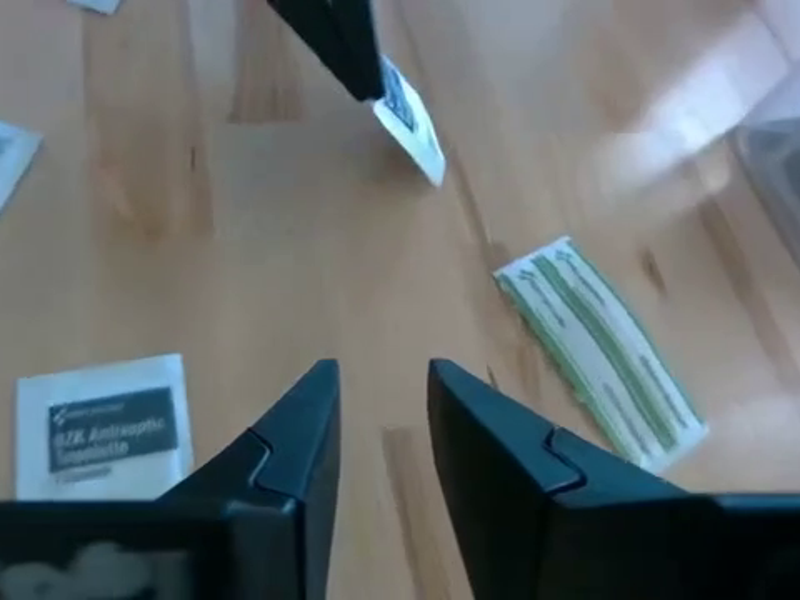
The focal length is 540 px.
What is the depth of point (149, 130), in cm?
20.8
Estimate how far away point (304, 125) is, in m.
0.220
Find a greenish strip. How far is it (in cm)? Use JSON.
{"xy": [604, 339], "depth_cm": 20.3}
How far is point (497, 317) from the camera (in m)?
0.201
